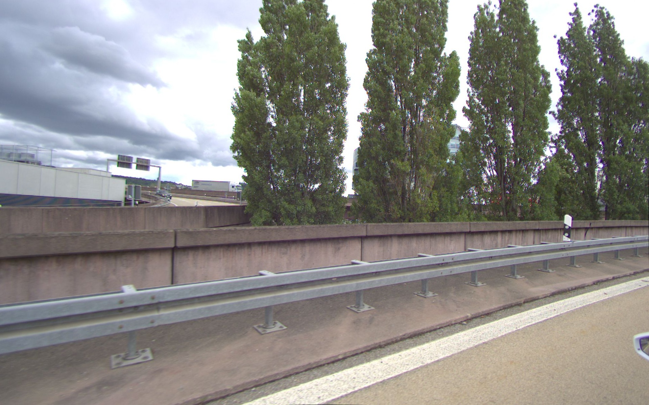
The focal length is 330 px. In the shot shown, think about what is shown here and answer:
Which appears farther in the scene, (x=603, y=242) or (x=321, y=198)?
(x=321, y=198)

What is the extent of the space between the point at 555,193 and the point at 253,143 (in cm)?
2373

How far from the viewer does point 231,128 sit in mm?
15509

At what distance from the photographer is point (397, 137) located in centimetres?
1957

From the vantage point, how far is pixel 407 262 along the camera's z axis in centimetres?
444

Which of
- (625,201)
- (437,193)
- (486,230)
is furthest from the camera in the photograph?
(625,201)

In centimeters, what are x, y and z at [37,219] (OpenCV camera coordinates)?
(-727, 36, 835)

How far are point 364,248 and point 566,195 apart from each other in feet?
107

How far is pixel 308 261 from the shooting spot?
514 cm

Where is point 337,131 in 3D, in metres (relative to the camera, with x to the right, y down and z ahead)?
(0.52, -3.39, 15.94)

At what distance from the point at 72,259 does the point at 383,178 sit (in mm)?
17998

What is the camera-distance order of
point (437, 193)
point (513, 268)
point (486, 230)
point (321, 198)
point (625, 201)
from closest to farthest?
point (513, 268), point (486, 230), point (321, 198), point (437, 193), point (625, 201)

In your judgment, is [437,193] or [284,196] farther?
[437,193]

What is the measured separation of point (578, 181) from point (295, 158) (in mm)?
23499

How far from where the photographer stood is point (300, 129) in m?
14.5

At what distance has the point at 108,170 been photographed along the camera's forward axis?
220 ft

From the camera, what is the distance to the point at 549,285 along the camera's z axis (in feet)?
19.2

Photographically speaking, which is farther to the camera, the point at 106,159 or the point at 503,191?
the point at 106,159

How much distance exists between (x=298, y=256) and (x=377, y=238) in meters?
1.63

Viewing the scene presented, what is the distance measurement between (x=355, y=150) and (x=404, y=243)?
56.8 ft

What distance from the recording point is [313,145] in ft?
49.2

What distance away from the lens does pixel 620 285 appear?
20.8 ft

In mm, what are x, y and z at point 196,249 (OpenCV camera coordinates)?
(-1622, 532, 4152)
